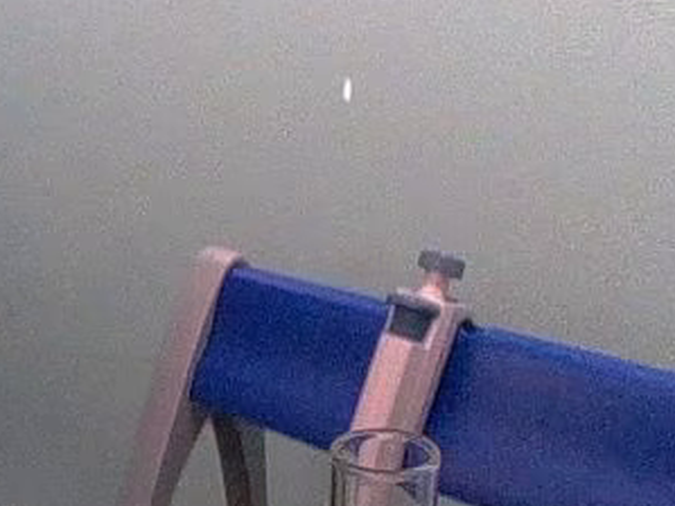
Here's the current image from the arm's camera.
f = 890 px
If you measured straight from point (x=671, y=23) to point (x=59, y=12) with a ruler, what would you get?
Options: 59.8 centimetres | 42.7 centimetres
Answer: 42.7 centimetres
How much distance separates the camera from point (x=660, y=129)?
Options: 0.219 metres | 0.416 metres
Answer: 0.416 metres
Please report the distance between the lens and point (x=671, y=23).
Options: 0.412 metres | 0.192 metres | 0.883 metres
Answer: 0.412 metres
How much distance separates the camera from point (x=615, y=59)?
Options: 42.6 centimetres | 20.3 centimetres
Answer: 42.6 centimetres
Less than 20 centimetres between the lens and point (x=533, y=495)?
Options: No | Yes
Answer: No
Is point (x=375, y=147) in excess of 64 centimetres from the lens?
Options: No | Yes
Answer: No
